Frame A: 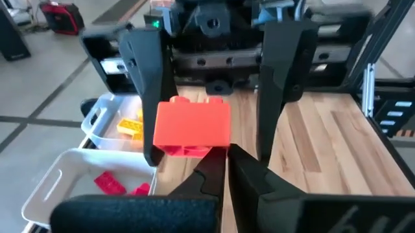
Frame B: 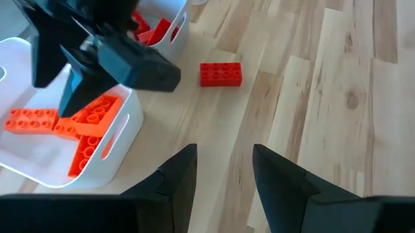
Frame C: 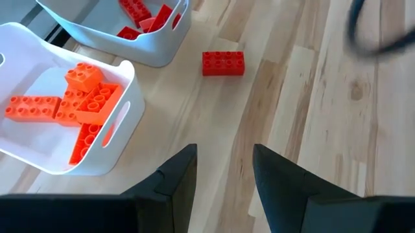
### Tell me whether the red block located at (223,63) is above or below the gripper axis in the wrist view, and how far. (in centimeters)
up: 2.6

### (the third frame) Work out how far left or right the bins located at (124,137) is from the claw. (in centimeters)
left: 11.9

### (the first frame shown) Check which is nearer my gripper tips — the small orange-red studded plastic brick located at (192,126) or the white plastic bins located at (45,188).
small orange-red studded plastic brick

